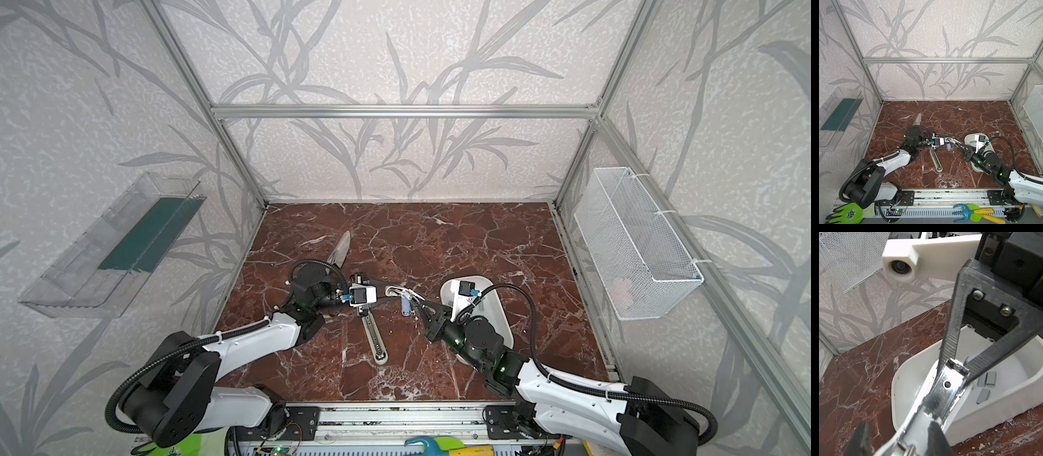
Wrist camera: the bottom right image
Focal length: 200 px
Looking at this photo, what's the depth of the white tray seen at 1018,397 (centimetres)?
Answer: 29.0
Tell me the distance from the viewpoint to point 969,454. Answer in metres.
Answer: 0.318
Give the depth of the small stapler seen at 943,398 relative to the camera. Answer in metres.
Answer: 0.129
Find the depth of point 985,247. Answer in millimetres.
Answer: 149
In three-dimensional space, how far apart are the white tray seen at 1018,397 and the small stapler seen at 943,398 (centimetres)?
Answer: 19.3
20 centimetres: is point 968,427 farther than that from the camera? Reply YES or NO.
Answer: YES
